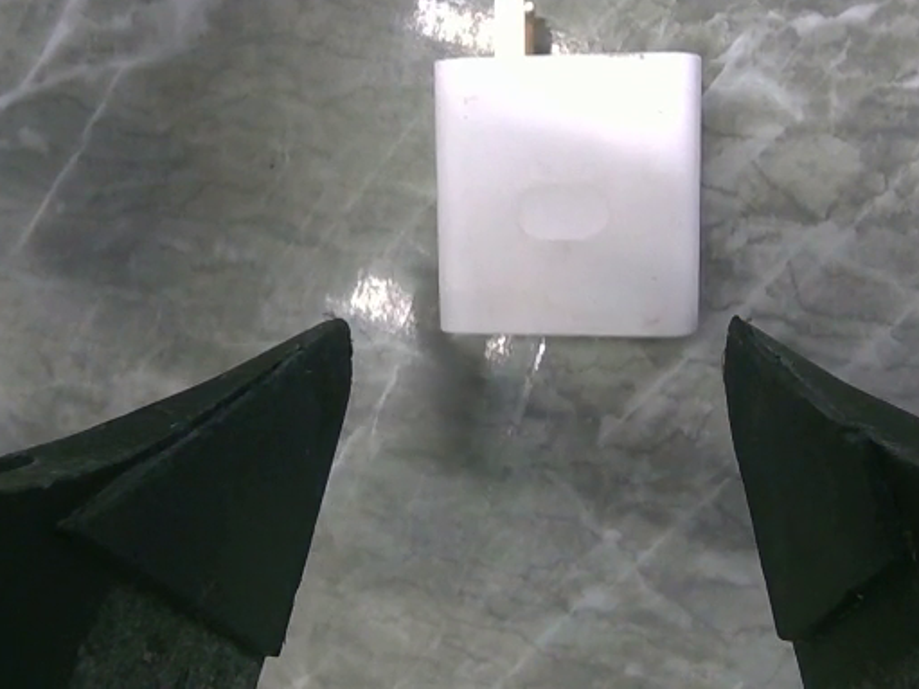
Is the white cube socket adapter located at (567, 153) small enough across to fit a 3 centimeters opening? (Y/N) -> N
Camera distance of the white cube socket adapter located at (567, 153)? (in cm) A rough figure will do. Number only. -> 14
